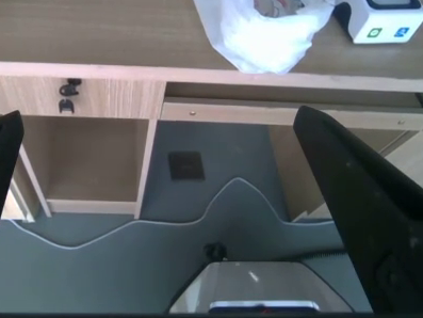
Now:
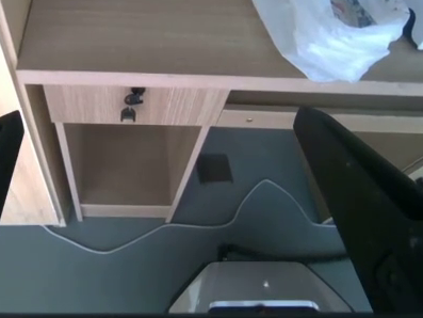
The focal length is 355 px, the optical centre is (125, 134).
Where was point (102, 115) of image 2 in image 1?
[45, 107]
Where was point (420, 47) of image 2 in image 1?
[355, 41]
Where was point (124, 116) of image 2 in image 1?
[62, 108]
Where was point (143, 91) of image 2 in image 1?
[79, 82]
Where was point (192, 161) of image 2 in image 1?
[147, 156]
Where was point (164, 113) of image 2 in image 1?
[106, 105]
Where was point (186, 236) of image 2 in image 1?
[154, 232]
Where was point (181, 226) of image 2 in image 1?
[150, 223]
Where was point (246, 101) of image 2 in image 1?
[188, 94]
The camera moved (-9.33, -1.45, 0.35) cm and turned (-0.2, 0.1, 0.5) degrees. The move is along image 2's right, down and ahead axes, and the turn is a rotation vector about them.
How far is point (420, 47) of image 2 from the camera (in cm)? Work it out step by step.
Match in image 1: (355, 41)
Lens distortion: small
Corrected for the turn = (355, 41) rotated by (0.2, -0.1, -0.5) degrees = (354, 38)
Shift in x = 354 - 420 = -66 px
Pixels from centre = 354 - 125 = 229 px
Depth = (focal length * move right - pixels from centre * move ahead) / shift = (355 * (-9.33) - 229 * 0.35) / (-66) = (-3312.15 - 80.15) / (-66) = -3392.3 / (-66) = 51.4 cm
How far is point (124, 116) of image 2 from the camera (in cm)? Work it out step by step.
Match in image 1: (62, 108)
Lens distortion: small
Corrected for the turn = (62, 108) rotated by (0.2, -0.1, -0.5) degrees = (61, 107)
Shift in x = 61 - 124 = -63 px
Pixels from centre = 61 - 125 = -64 px
Depth = (focal length * move right - pixels from centre * move ahead) / shift = (355 * (-9.33) - (-64) * 0.35) / (-63) = (-3312.15 - (-22.4)) / (-63) = -3289.75 / (-63) = 52.2 cm
